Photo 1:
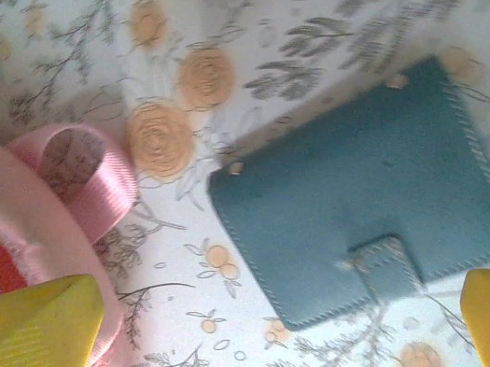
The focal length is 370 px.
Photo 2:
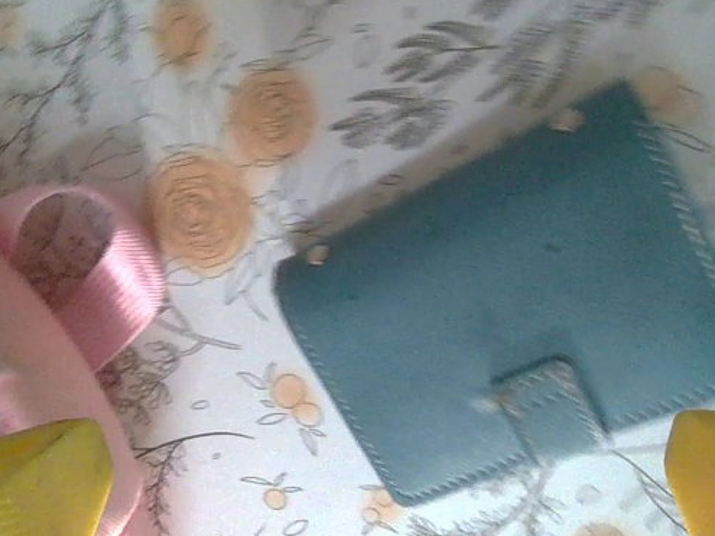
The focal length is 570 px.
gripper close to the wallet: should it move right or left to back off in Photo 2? Left
